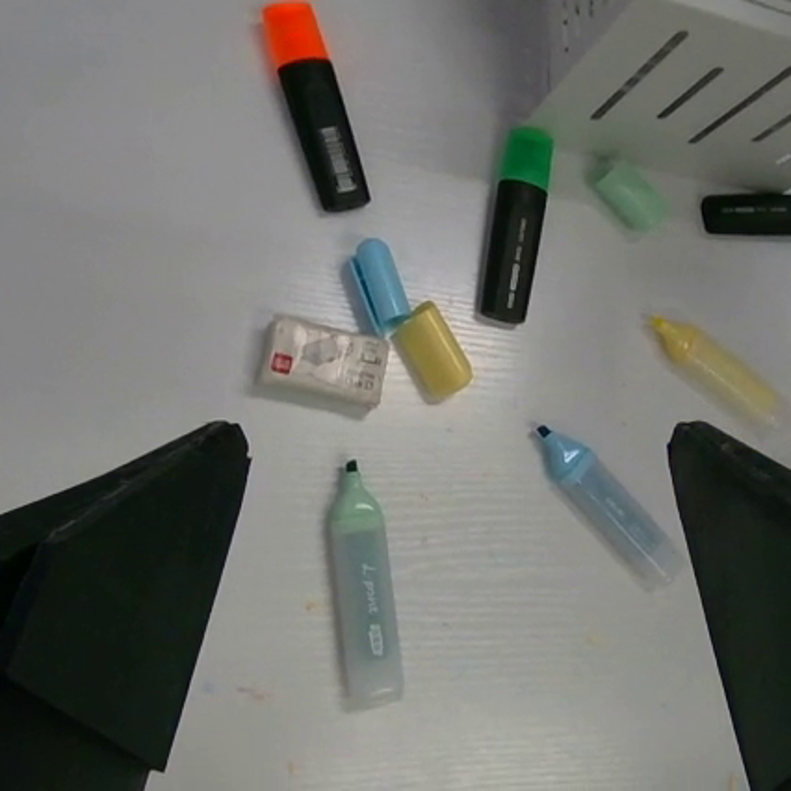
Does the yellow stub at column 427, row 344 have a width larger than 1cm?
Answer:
Yes.
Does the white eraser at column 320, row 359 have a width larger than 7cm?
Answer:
No.
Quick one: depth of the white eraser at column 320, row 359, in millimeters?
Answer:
~321mm.
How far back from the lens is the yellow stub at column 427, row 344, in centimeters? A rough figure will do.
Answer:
~34cm.
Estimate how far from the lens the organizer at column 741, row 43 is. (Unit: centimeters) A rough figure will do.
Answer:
~32cm.
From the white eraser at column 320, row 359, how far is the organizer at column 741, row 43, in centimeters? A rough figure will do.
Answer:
~23cm.
